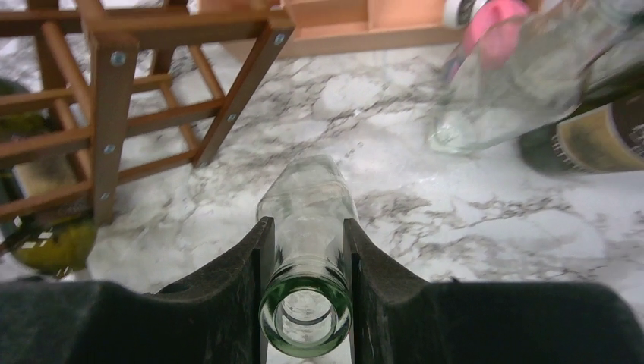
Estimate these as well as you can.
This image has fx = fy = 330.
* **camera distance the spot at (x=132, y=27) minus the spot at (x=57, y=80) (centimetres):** -15.4
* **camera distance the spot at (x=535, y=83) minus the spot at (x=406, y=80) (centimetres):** -20.0
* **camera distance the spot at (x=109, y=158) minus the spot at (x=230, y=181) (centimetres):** -13.2
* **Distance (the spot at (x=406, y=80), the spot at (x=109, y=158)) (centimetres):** 30.2
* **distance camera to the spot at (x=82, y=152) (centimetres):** 33.0
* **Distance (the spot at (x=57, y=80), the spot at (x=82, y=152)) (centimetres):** 7.3
